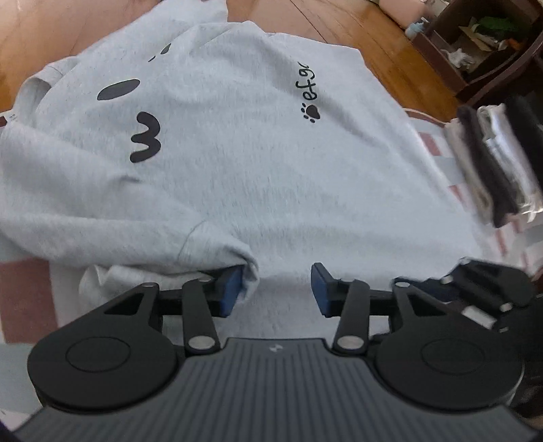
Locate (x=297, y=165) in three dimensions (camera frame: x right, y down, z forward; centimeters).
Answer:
(2.3, -4.6, 23.8)

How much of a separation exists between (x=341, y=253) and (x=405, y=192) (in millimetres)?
148

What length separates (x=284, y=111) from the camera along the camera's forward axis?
0.263 meters

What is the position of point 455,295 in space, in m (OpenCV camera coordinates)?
(0.144, 0.065, 0.153)

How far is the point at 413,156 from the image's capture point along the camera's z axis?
333 mm

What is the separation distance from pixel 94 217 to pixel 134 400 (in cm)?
14.6

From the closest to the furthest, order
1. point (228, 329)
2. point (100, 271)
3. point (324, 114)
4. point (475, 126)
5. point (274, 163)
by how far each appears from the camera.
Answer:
point (100, 271), point (228, 329), point (274, 163), point (324, 114), point (475, 126)

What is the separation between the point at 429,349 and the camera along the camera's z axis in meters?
0.054

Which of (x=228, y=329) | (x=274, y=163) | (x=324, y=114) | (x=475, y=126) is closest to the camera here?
(x=228, y=329)

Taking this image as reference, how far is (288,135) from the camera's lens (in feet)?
0.823

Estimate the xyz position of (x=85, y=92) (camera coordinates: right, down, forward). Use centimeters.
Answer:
(-18.8, -12.0, 17.9)

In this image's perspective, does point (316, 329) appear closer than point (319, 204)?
Yes

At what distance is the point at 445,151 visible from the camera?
417 millimetres

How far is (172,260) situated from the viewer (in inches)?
5.23

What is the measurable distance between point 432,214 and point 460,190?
0.544 feet

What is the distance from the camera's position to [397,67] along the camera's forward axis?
0.542 meters

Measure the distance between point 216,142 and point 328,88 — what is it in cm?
19.2

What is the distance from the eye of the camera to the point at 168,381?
0.048 m

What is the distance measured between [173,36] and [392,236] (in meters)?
0.349

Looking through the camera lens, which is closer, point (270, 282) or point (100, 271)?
point (100, 271)

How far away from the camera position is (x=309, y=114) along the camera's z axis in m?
0.279

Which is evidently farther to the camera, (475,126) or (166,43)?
(475,126)

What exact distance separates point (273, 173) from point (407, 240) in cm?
16.5
